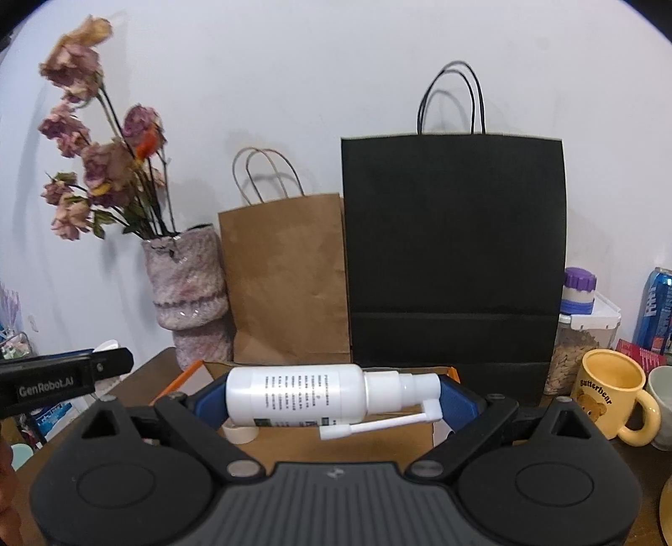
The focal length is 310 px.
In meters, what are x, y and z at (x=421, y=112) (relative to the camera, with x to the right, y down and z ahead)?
(0.112, -0.252, 0.347)

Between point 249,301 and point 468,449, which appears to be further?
point 249,301

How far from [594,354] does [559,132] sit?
30.8 centimetres

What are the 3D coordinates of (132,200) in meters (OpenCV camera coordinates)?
(-0.286, -0.144, 0.351)

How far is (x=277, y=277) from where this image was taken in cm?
42.9

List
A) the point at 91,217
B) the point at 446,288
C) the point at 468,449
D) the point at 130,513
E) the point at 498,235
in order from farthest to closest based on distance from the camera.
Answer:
the point at 91,217 > the point at 446,288 > the point at 498,235 > the point at 468,449 > the point at 130,513

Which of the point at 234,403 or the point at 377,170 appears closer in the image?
the point at 234,403

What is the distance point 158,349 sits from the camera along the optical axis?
0.668 m

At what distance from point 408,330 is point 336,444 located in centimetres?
15.5

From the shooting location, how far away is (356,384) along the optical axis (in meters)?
0.117

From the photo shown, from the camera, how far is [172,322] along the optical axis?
1.428 ft

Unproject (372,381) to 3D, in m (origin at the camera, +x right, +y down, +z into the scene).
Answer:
(0.014, 0.032, 0.123)

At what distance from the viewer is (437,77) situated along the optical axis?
1.051 feet

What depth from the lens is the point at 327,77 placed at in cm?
37.0

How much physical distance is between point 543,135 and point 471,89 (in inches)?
4.74

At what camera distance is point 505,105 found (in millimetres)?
322

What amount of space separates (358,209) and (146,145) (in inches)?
9.48

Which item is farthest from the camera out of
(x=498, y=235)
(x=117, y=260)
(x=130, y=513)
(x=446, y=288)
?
(x=117, y=260)

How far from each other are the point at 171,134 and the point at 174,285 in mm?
301

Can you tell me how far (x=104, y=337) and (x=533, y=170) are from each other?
1043mm

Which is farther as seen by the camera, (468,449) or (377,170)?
(377,170)

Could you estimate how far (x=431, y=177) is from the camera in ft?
0.971

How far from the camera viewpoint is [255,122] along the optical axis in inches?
16.61
